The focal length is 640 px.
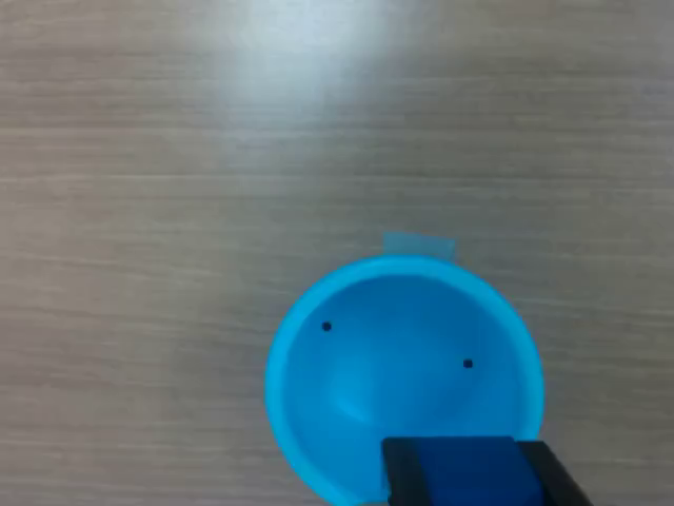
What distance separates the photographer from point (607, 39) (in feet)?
0.919

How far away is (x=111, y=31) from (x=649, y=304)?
0.896 ft

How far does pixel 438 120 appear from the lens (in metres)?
0.290

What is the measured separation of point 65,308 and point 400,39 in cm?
20.2

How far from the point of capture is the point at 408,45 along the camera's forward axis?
11.27 inches

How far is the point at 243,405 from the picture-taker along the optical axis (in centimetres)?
31.4

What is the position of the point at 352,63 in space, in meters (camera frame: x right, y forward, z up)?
(0.007, 0.289, 0.086)

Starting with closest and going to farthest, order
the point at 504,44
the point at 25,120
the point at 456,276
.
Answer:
the point at 456,276, the point at 504,44, the point at 25,120

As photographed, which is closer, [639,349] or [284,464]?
[639,349]

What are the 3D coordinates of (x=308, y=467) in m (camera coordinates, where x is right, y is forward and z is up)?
(-0.010, 0.239, -0.079)

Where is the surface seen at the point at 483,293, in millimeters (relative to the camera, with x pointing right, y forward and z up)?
(52, 225, -13)

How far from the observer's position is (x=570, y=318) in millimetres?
297

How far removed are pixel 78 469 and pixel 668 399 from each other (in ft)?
0.936

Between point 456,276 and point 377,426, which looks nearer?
point 456,276

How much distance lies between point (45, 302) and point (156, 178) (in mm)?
82

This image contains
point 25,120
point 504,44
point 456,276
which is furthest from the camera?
point 25,120

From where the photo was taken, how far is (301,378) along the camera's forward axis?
272 millimetres

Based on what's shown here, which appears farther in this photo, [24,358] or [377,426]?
[24,358]

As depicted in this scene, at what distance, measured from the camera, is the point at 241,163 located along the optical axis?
299mm

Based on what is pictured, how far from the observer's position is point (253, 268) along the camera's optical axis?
0.305 metres

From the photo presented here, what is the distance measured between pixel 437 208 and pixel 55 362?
20.0 cm

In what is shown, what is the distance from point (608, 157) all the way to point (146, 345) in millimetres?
230

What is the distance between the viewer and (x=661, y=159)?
0.934 feet
